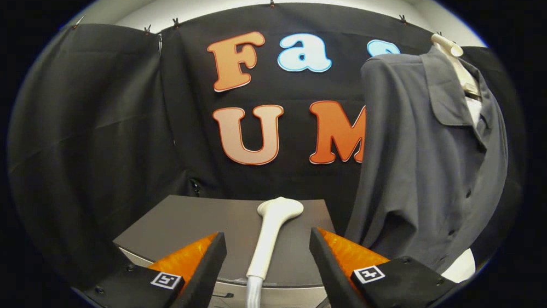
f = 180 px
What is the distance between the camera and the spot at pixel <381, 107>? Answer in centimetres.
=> 20.1 centimetres
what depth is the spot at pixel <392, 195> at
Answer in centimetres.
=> 16.9 centimetres
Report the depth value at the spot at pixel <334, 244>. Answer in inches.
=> 4.3 inches
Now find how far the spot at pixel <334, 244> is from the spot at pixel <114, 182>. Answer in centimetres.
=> 82.6 centimetres
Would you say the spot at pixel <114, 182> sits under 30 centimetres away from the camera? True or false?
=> false
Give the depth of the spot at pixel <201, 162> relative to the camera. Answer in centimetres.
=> 97.1 centimetres
